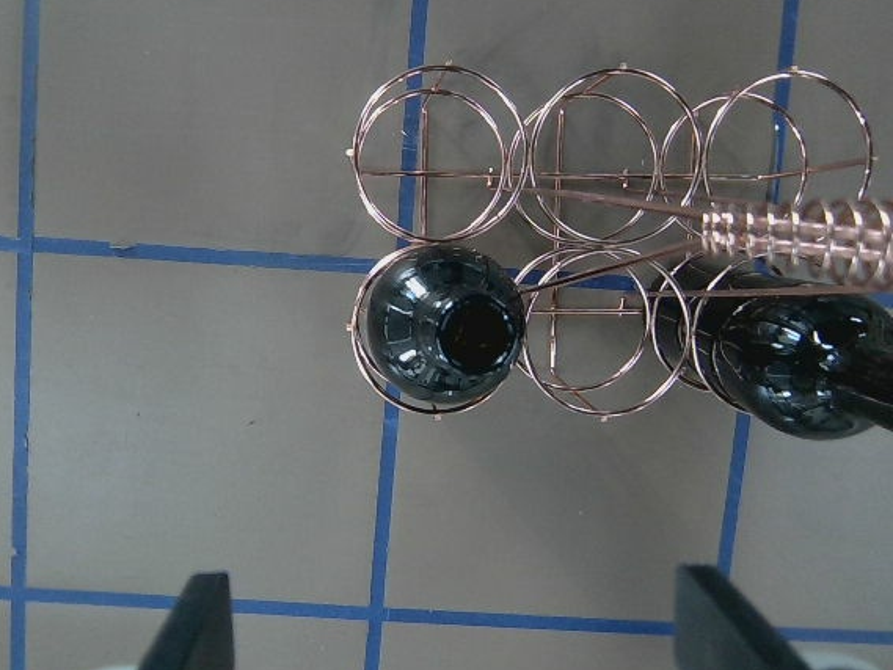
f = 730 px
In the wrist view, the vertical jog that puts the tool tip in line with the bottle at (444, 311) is five centimetres up.
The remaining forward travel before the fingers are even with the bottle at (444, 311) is seven centimetres.
